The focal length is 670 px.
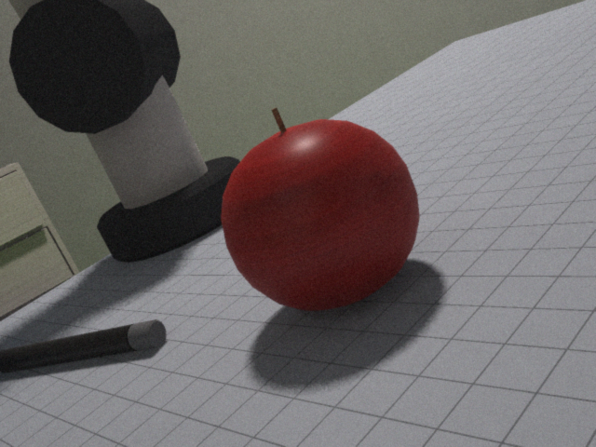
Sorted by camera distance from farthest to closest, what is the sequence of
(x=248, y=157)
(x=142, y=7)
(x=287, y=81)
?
(x=287, y=81), (x=142, y=7), (x=248, y=157)

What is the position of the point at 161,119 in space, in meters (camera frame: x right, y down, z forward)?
(-0.102, -0.077, 0.502)

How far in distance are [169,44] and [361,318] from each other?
13.38 inches

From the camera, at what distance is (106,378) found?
322mm

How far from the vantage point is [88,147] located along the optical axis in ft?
11.00

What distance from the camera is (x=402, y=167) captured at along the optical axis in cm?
27.0

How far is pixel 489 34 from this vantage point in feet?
2.76

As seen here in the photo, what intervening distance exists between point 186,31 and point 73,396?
291.8cm

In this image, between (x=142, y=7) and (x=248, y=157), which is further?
(x=142, y=7)

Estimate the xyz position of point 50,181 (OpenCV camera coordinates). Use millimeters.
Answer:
(-1270, -218, 3461)

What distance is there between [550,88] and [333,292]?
0.30 meters

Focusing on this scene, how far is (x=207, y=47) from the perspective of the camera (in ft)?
10.03

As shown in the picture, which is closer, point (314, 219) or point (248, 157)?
point (314, 219)

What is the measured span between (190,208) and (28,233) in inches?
57.56

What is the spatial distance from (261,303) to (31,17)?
0.27 m

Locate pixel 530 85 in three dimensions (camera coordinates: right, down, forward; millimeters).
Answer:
(177, -105, 514)

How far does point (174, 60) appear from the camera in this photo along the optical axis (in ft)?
1.78

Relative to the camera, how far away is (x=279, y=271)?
0.838ft

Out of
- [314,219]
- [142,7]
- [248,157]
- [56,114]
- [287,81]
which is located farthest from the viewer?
[287,81]

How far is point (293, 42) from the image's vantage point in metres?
2.98

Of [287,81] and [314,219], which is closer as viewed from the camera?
[314,219]

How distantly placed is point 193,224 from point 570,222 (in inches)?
11.29

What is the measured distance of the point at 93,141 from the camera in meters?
0.51
